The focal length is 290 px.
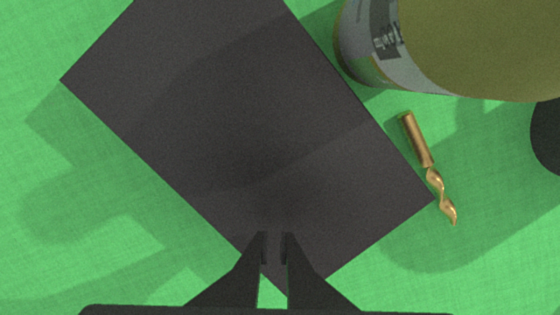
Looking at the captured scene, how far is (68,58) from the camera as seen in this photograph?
0.488 feet

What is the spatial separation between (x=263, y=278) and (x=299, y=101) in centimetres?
12.2

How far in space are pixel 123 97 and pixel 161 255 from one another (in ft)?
0.345

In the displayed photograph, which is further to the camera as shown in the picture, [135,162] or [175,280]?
[175,280]

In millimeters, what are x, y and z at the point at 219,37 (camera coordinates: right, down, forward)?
(-24, -48, 116)

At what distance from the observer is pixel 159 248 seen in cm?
18.0

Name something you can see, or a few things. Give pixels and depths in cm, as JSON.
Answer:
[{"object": "bottle", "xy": [452, 47], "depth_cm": 6.0}, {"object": "box", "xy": [249, 127], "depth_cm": 12.6}]

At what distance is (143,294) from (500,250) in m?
0.234

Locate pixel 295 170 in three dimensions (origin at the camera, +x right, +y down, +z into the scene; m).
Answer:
(0.007, 0.006, 0.132)

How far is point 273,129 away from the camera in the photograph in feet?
0.416

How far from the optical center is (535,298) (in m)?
0.198

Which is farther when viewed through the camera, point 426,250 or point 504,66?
point 426,250

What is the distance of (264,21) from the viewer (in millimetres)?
115

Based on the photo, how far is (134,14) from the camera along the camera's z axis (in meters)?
0.113

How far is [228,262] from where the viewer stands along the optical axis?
0.184m

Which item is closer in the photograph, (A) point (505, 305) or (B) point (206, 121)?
(B) point (206, 121)

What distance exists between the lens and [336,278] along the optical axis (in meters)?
0.189

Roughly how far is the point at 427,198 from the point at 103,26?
180mm
